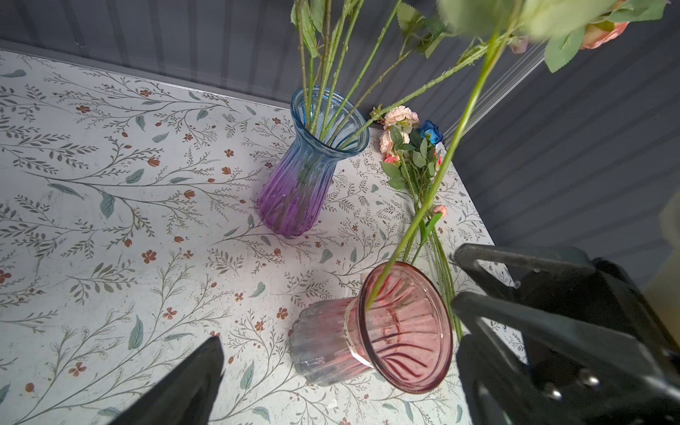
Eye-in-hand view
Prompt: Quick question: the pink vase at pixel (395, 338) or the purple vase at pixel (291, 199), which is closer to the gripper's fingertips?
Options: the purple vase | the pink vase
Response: the pink vase

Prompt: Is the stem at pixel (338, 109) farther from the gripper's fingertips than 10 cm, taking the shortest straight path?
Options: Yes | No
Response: Yes

